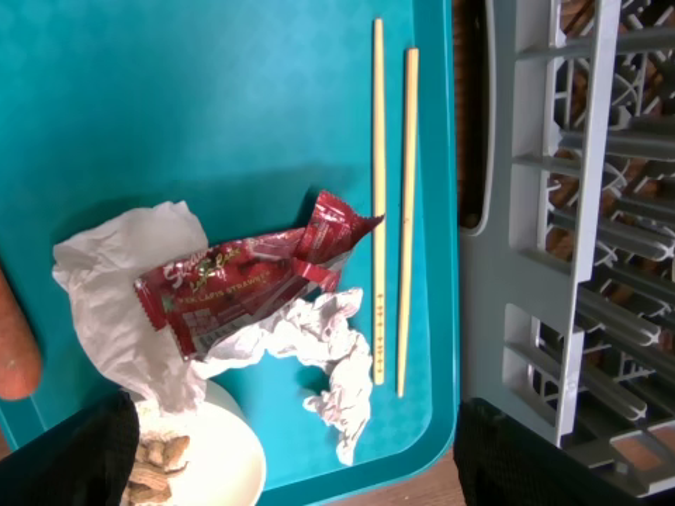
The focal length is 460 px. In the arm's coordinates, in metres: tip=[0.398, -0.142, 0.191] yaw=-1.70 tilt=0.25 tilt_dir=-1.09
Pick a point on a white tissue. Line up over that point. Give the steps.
White tissue: pixel (151, 236)
Going straight down, the gripper lands at: (231, 214)
Offset right in the image ~ -0.045 m
Offset up in the image ~ -0.009 m
Image right, in the arm's axes = (cos(yaw), sin(yaw)) = (cos(-1.70), sin(-1.70)) = (-0.129, -0.992)
Image up, in the arm's axes = (-sin(yaw), cos(yaw)) = (0.992, -0.129)
Move = offset right * image right + offset up * image up = -0.045 * (-0.129, -0.992) + (-0.009) * (0.992, -0.129) = (-0.003, 0.046) m
Goal = tip + move = (0.398, -0.142) + (-0.003, 0.046) = (0.395, -0.096) m
Distance to move = sqrt((-0.003)**2 + 0.046**2) = 0.046 m
Lined up before moving (within 0.02 m)? 0.046 >= 0.02, so no
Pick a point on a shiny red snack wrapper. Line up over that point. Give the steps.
Shiny red snack wrapper: pixel (217, 290)
Going straight down, the gripper lands at: (231, 214)
Offset right in the image ~ -0.010 m
Offset up in the image ~ -0.036 m
Image right, in the arm's axes = (cos(yaw), sin(yaw)) = (cos(-1.70), sin(-1.70)) = (-0.129, -0.992)
Image up, in the arm's axes = (-sin(yaw), cos(yaw)) = (0.992, -0.129)
Move = offset right * image right + offset up * image up = -0.010 * (-0.129, -0.992) + (-0.036) * (0.992, -0.129) = (-0.034, 0.015) m
Goal = tip + move = (0.398, -0.142) + (-0.034, 0.015) = (0.364, -0.127) m
Distance to move = sqrt((-0.034)**2 + 0.015**2) = 0.037 m
Lined up before moving (within 0.02 m)? 0.037 >= 0.02, so no
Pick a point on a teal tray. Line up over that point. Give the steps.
Teal tray: pixel (92, 107)
Going straight down, the gripper lands at: (231, 214)
Offset right in the image ~ -0.070 m
Offset up in the image ~ 0.060 m
Image right, in the arm's axes = (cos(yaw), sin(yaw)) = (cos(-1.70), sin(-1.70)) = (-0.129, -0.992)
Image up, in the arm's axes = (-sin(yaw), cos(yaw)) = (0.992, -0.129)
Move = offset right * image right + offset up * image up = -0.070 * (-0.129, -0.992) + 0.060 * (0.992, -0.129) = (0.069, 0.062) m
Goal = tip + move = (0.398, -0.142) + (0.069, 0.062) = (0.467, -0.080) m
Distance to move = sqrt(0.069**2 + 0.062**2) = 0.093 m
Lined up before moving (within 0.02 m)? 0.093 >= 0.02, so no
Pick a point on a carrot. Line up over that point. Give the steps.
Carrot: pixel (2, 331)
Going straight down, the gripper lands at: (231, 214)
Offset right in the image ~ -0.127 m
Offset up in the image ~ -0.056 m
Image right, in the arm's axes = (cos(yaw), sin(yaw)) = (cos(-1.70), sin(-1.70)) = (-0.129, -0.992)
Image up, in the arm's axes = (-sin(yaw), cos(yaw)) = (0.992, -0.129)
Move = offset right * image right + offset up * image up = -0.127 * (-0.129, -0.992) + (-0.056) * (0.992, -0.129) = (-0.039, 0.133) m
Goal = tip + move = (0.398, -0.142) + (-0.039, 0.133) = (0.359, -0.009) m
Distance to move = sqrt((-0.039)**2 + 0.133**2) = 0.139 m
Lined up before moving (within 0.02 m)? 0.139 >= 0.02, so no
